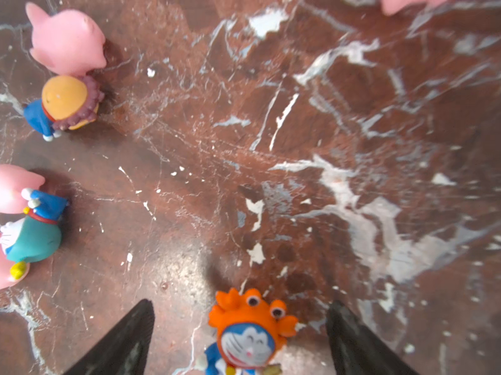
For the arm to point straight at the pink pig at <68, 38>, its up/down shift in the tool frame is 10.6 centimeters up.
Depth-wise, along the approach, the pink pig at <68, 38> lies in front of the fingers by 9.3 centimeters.
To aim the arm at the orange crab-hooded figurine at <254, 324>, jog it 0.9 centimeters right and 0.4 centimeters down.
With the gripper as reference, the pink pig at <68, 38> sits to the left.
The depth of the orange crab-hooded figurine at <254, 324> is 9.3 centimeters.
